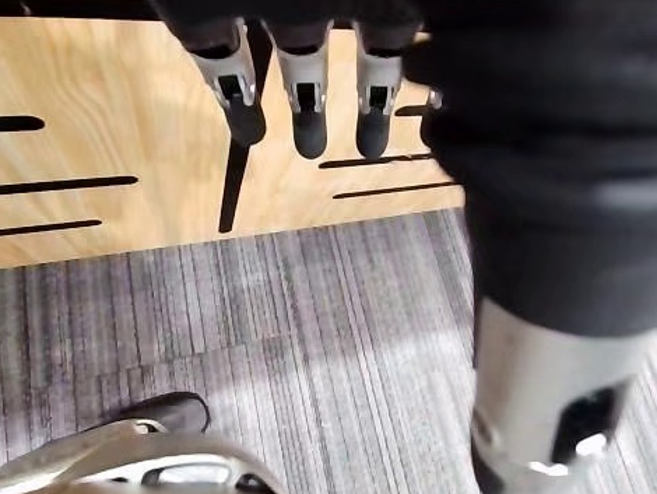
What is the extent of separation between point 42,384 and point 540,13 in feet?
2.38

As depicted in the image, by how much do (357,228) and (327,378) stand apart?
10.36 inches

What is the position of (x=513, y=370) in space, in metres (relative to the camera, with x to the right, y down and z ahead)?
(0.035, 0.023, 0.076)

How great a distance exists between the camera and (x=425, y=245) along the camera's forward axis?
0.78m

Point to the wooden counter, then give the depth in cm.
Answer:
(35,56), 23.6 cm

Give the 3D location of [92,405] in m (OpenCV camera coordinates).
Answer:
(-0.324, 0.218, 0.605)

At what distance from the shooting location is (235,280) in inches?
27.14

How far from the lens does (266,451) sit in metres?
0.63

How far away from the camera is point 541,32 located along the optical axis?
1.96 inches

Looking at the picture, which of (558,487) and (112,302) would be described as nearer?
(558,487)

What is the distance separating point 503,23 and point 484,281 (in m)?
0.04

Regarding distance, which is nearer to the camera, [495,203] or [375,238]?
[495,203]

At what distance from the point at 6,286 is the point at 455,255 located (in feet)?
2.35

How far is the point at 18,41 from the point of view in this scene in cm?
22.4

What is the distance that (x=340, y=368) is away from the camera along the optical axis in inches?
26.83

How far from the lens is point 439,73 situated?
62mm

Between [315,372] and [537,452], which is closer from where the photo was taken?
[537,452]

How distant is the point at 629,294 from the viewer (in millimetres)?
62
